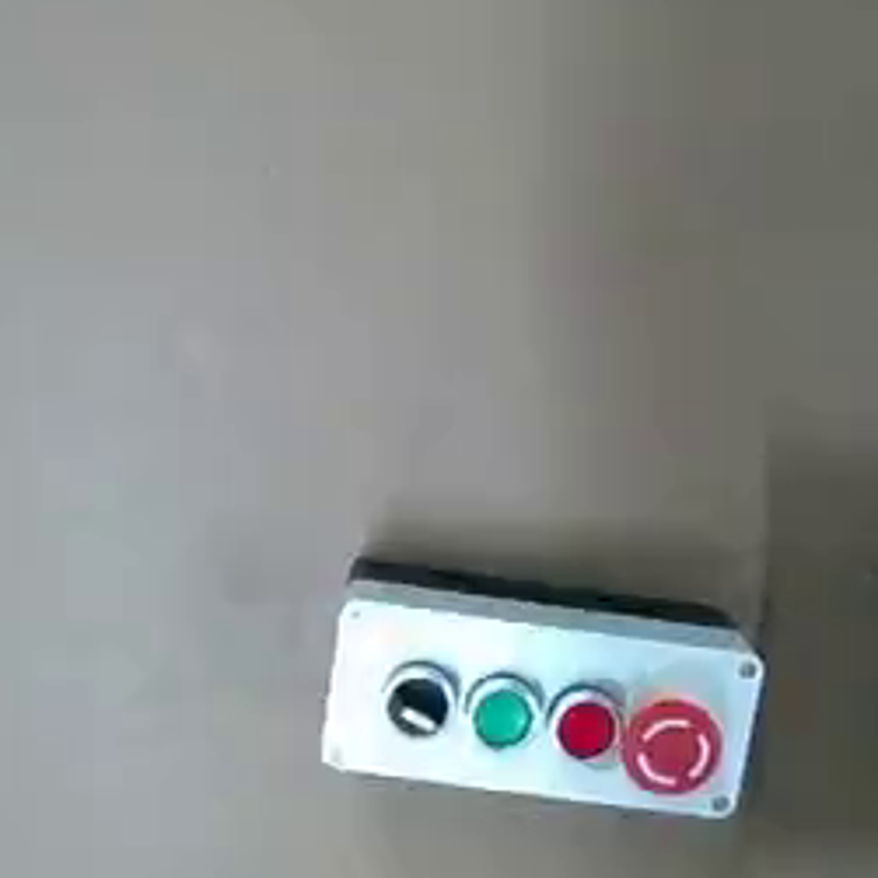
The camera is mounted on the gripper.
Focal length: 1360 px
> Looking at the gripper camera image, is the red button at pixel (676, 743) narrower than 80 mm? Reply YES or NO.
YES.
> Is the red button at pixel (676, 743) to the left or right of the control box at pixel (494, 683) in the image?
Right.
